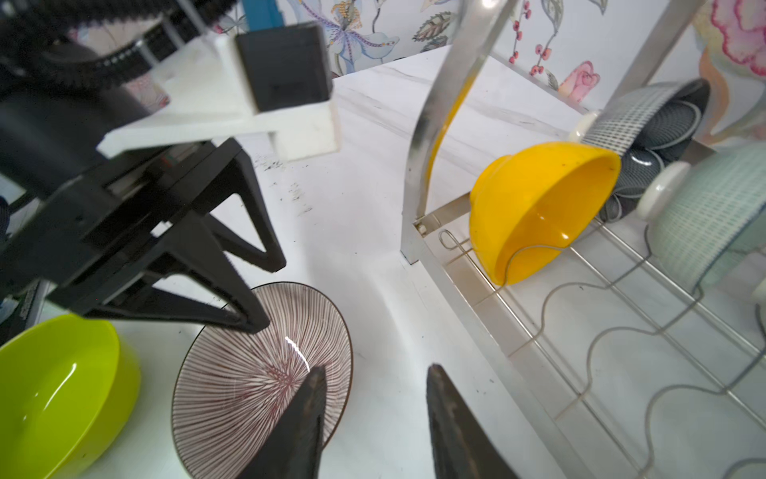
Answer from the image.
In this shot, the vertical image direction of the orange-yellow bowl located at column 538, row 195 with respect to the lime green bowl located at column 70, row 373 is up.
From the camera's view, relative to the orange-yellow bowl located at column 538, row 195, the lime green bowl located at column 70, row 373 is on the left.
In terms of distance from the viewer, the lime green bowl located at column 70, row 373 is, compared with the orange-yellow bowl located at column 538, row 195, farther.
